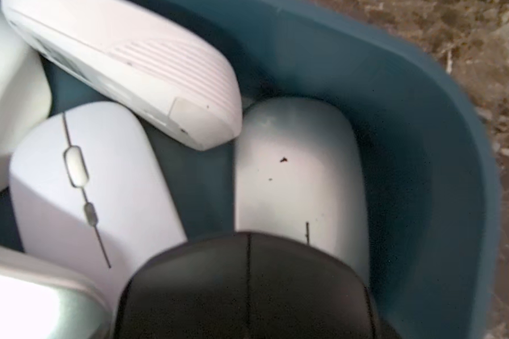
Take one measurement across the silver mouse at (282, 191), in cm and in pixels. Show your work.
Physical span ≈ 5.4 cm
Edges: (235, 192), (364, 190)
Span in the image = √((364 − 235)² + (192 − 190)²) = 129 px
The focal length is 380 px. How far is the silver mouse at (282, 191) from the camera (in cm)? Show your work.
Depth = focal length × physical span ÷ span in the image = 380 × 5.4 ÷ 129 = 15.9 cm
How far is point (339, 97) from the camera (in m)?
0.17
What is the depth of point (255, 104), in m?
0.17
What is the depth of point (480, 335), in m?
0.12
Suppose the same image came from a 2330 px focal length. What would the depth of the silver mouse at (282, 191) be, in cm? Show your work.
Depth = focal length × physical span ÷ span in the image = 2330 × 5.4 ÷ 129 = 97.5 cm
